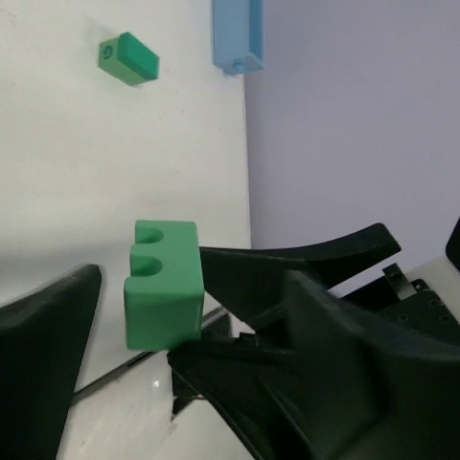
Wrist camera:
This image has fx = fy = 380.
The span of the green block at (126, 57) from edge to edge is 50 mm.
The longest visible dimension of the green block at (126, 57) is 74 mm.
